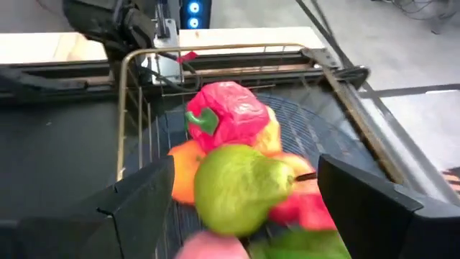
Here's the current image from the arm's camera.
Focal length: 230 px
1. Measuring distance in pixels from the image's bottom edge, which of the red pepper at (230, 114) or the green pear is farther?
the red pepper
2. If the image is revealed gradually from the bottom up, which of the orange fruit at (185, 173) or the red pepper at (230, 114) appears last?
the red pepper
